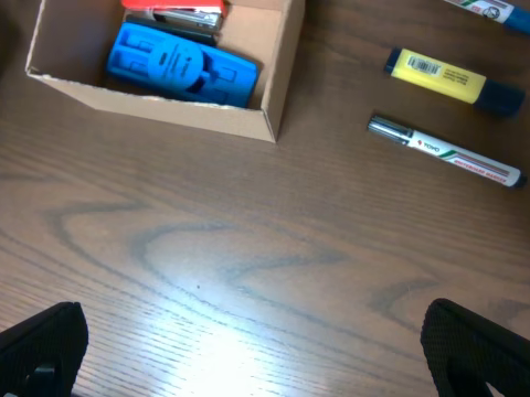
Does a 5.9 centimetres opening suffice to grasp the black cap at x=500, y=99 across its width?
Yes.
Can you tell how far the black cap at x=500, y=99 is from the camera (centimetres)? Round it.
It's about 30 centimetres away.
